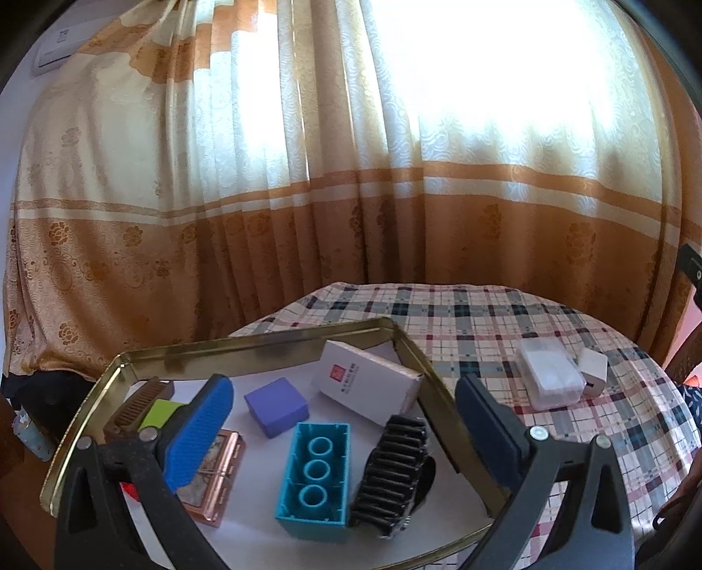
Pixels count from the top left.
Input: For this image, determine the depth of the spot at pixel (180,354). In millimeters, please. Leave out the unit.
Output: 220
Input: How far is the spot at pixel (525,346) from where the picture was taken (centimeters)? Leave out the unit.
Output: 21.7
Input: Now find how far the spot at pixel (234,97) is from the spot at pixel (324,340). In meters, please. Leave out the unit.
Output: 0.888
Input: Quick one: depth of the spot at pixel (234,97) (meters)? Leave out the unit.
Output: 0.649
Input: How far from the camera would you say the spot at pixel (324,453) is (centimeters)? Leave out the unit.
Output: 13.3
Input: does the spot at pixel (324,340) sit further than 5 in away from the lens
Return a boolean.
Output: True
